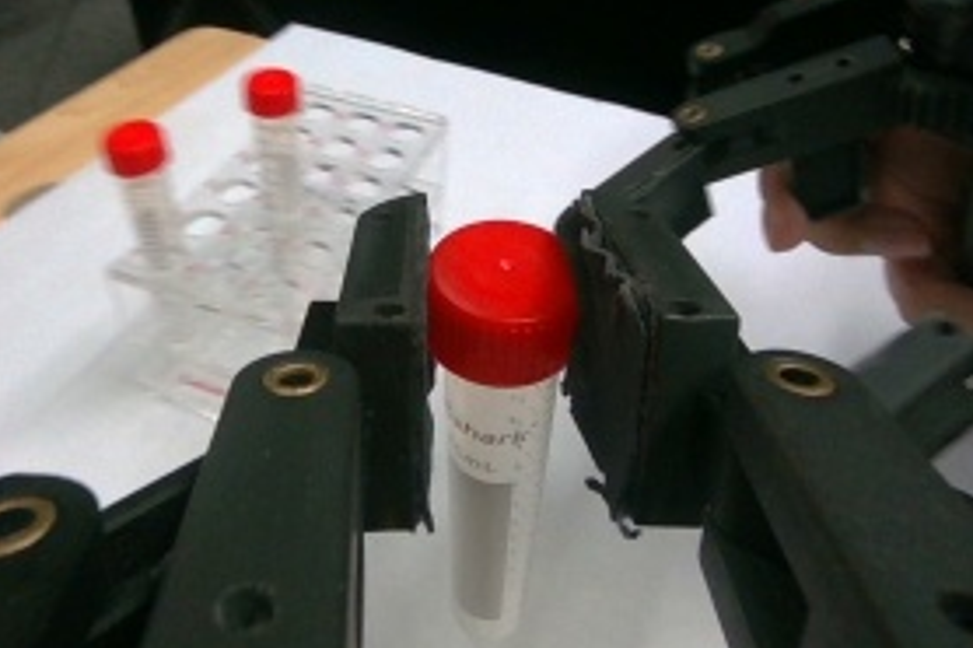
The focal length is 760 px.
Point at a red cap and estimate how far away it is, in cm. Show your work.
Location: (505, 313)
Edges: (502, 222), (502, 387)
Span in the image = 387 - 222 = 165 px
True span ≈ 2.0 cm
Distance from the camera = focal length * true span / span in the image = 760 * 2.0 / 165 = 9.2 cm
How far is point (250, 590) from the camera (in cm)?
4.8
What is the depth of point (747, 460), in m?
0.065
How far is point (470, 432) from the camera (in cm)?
9.8
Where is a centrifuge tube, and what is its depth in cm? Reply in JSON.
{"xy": [134, 145], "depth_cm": 25.1}
